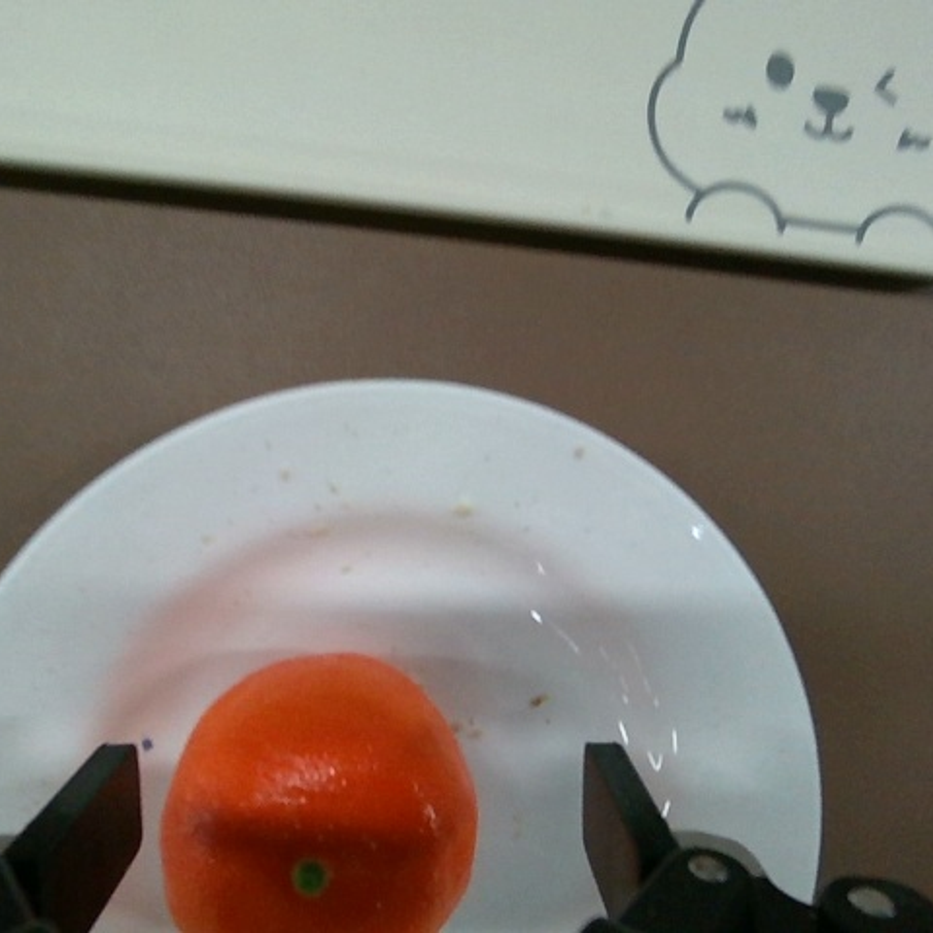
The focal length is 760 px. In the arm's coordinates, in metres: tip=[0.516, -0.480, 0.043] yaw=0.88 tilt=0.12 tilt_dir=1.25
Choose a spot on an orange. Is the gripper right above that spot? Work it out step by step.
Orange: at (319, 815)
Spot straight below the gripper: (363, 759)
Error right in the image ≈ -0.010 m
Error up in the image ≈ -0.007 m
Image right, in the arm's axes = (cos(yaw), sin(yaw)) = (cos(0.88), sin(0.88)) = (0.637, 0.771)
Image up, in the arm's axes = (-sin(yaw), cos(yaw)) = (-0.771, 0.637)
Move = error right × image right + error up × image up = -0.010 × (0.637, 0.771) + (-0.007) × (-0.771, 0.637) = (-0.001, -0.012) m
Target = tip + move = (0.516, -0.480) + (-0.001, -0.012) = (0.515, -0.492) m
Distance to move = √((-0.001)² + (-0.012)²) = 0.012 m
Lined up (within 0.02 m)? 0.012 < 0.02, so yes
